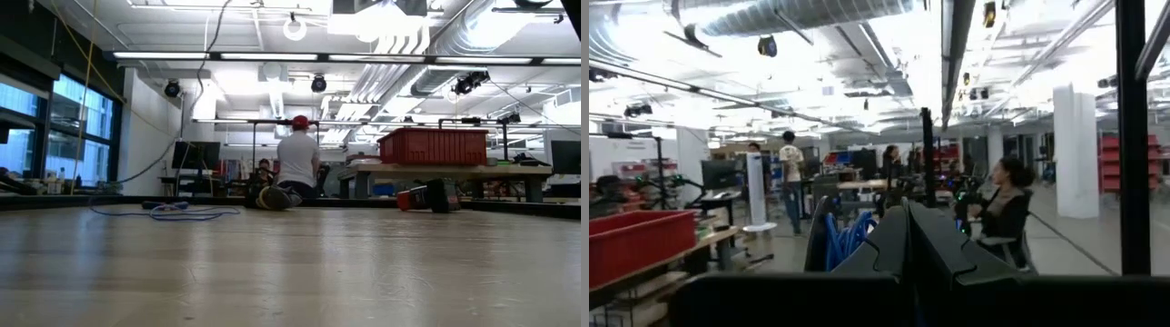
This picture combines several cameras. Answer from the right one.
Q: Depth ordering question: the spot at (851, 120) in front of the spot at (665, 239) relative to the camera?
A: No.
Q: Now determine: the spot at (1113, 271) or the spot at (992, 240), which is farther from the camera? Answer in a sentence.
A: I'd go with the spot at (1113, 271).
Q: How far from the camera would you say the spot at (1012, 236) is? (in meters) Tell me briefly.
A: 2.26 m.
